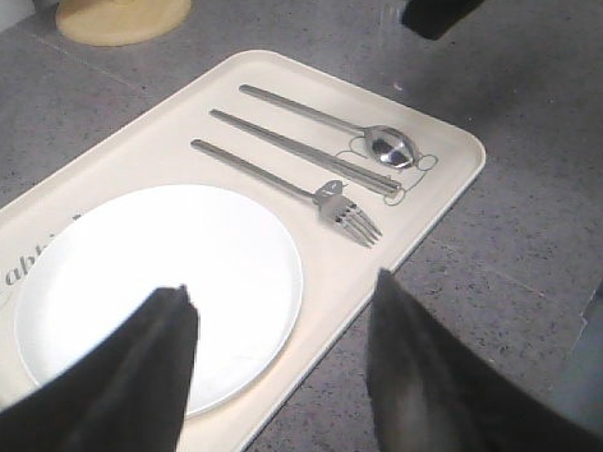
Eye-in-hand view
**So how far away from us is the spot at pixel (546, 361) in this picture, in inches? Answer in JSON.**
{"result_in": 15.3}

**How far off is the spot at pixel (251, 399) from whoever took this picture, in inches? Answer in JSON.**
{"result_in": 14.7}

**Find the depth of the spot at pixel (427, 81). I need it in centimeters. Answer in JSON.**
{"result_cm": 57.9}

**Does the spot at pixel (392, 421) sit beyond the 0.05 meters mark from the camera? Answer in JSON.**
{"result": true}

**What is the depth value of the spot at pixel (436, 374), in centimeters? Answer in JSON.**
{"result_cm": 9.0}

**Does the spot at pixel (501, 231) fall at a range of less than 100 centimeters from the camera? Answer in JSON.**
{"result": true}

